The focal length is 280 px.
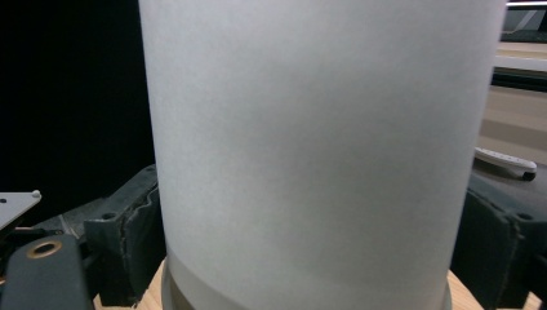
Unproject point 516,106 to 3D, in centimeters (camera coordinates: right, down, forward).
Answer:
(97.5, -19.2, 111.4)

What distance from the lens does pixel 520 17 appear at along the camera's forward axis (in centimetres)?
153.6

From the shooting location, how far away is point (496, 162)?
1.604 m

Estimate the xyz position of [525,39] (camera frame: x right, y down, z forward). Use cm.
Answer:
(115.3, -52.6, 127.4)

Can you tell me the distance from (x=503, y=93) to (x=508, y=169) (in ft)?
2.488

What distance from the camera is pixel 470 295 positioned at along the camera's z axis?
347mm

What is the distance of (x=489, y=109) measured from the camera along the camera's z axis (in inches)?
46.63

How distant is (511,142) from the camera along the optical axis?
1166 mm

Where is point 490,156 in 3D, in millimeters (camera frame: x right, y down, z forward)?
(1265, 13, 1615)

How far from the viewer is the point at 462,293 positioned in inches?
13.77

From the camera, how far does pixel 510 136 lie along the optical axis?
116.2cm

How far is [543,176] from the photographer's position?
1.567 metres

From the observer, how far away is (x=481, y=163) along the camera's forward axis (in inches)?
67.94
